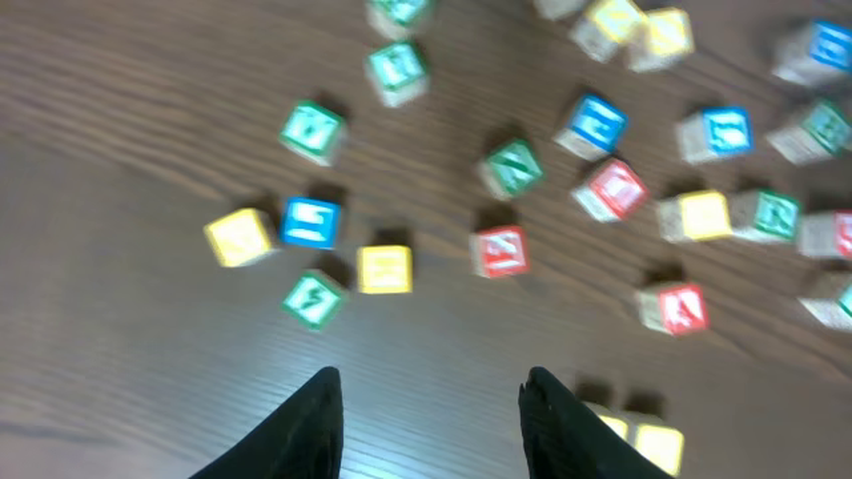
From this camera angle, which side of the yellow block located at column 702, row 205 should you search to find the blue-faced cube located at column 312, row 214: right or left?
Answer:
left
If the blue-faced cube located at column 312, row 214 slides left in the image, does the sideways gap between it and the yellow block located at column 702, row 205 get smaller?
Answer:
no
